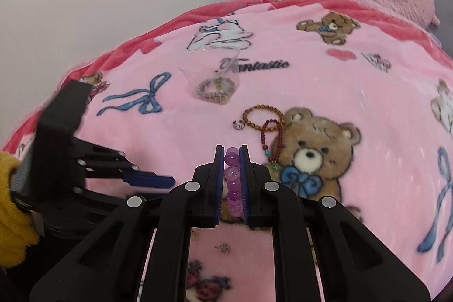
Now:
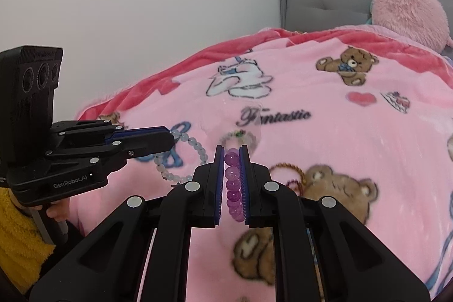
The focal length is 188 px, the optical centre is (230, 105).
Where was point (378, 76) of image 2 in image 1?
[359, 39]
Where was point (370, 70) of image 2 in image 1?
[350, 33]
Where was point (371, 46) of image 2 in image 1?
[353, 12]
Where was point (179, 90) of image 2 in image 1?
[161, 48]
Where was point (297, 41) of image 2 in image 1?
[279, 6]
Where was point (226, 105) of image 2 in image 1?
[206, 57]
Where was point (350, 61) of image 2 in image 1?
[331, 25]
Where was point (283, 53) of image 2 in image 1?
[264, 16]
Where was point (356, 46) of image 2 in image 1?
[337, 12]
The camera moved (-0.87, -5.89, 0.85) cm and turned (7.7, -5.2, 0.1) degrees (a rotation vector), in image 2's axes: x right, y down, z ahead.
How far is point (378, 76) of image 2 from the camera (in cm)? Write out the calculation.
In image 1: (359, 39)
Lens distortion: too large to triangulate
Depth by eye ≈ 43.1 cm
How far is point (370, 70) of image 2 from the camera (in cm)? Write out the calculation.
In image 1: (350, 33)
Lens distortion: too large to triangulate
Depth by eye ≈ 46.3 cm
